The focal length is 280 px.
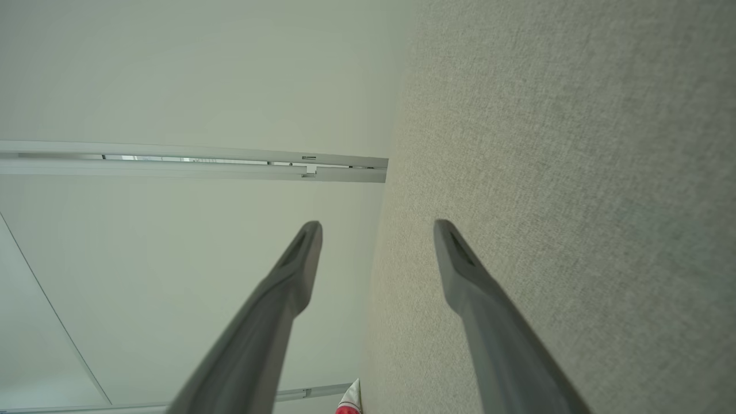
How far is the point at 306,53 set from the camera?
631 mm

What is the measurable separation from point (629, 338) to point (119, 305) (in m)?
1.164

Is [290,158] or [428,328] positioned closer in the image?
[428,328]

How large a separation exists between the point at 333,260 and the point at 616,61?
0.851 meters

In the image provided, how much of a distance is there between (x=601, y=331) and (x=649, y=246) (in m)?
0.043

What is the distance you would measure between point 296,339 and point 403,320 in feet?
2.786

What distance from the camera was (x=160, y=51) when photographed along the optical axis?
0.583m

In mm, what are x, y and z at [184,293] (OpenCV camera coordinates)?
(-568, 270, 867)

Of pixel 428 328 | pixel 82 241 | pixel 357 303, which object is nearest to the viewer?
pixel 428 328

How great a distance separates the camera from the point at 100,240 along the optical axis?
741 millimetres

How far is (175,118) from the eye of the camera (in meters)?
0.650

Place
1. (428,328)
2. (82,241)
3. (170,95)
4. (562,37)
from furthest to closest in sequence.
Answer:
(82,241)
(170,95)
(428,328)
(562,37)

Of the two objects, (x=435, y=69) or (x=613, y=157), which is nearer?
(x=613, y=157)

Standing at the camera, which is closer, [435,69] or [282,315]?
[282,315]

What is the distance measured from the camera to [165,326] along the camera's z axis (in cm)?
91.1

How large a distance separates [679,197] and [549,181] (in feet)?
0.173

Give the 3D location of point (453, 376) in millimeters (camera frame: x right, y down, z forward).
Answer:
(70, 139, 229)

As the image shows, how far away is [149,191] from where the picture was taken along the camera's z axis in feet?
2.315

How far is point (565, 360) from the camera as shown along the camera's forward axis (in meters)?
0.137

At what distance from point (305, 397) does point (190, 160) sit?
42.40 inches

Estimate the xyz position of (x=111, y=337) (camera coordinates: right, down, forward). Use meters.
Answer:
(-0.840, 0.430, 0.895)

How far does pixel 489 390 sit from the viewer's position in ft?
0.211

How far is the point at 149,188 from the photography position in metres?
0.702
